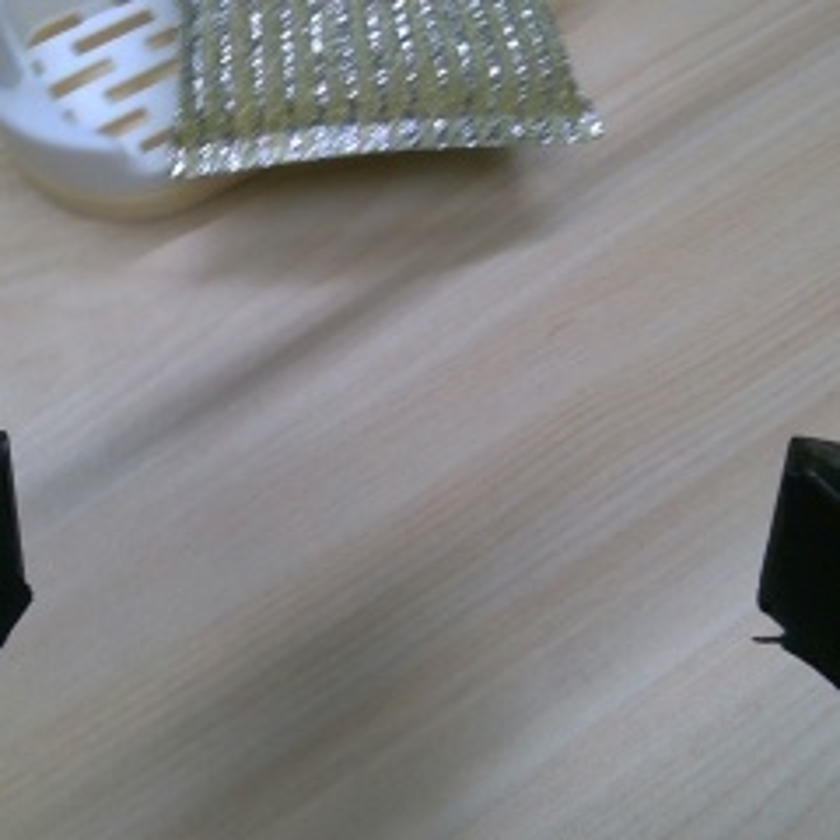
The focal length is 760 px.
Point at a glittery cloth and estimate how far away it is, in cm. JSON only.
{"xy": [320, 78], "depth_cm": 17.1}
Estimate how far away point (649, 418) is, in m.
0.171
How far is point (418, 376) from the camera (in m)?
0.174
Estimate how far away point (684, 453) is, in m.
0.169
